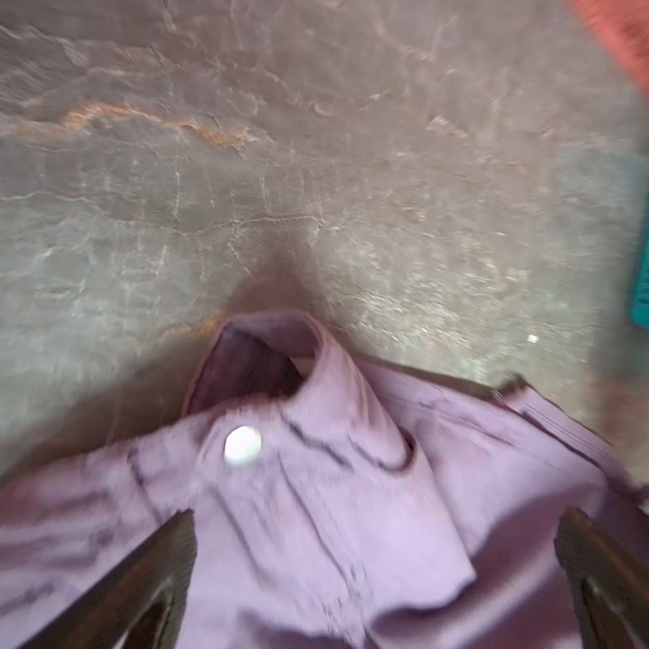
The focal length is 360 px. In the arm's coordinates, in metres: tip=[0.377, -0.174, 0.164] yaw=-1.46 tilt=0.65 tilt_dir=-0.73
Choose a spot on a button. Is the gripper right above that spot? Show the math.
Button: pixel (243, 445)
Going straight down, the gripper lands at: (298, 440)
Gap right in the picture ≈ -0.020 m
Gap up in the picture ≈ -0.005 m
Picture right, in the arm's axes = (cos(yaw), sin(yaw)) = (cos(-1.46), sin(-1.46)) = (0.111, -0.994)
Picture up, in the arm's axes = (-sin(yaw), cos(yaw)) = (0.994, 0.111)
Move = gap right × picture right + gap up × picture up = -0.020 × (0.111, -0.994) + (-0.005) × (0.994, 0.111) = (-0.007, 0.019) m
New position = tip + move = (0.377, -0.174) + (-0.007, 0.019) = (0.370, -0.155) m
Length of the move = √((-0.007)² + 0.019²) = 0.02025 m
Lined up (within 0.02 m)? 0.02025 ≥ 0.02, so no
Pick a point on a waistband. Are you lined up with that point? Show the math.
Waistband: pixel (254, 358)
Going straight down, the gripper lands at: (298, 440)
Gap right in the picture ≈ -0.005 m
Gap up in the picture ≈ 0.025 m
Picture right, in the arm's axes = (cos(yaw), sin(yaw)) = (cos(-1.46), sin(-1.46)) = (0.111, -0.994)
Picture up, in the arm's axes = (-sin(yaw), cos(yaw)) = (0.994, 0.111)
Move = gap right × picture right + gap up × picture up = -0.005 × (0.111, -0.994) + 0.025 × (0.994, 0.111) = (0.024, 0.008) m
New position = tip + move = (0.377, -0.174) + (0.024, 0.008) = (0.401, -0.166) m
Length of the move = √(0.024² + 0.008²) = 0.025 m
Lined up (within 0.02 m)? 0.025 ≥ 0.02, so no
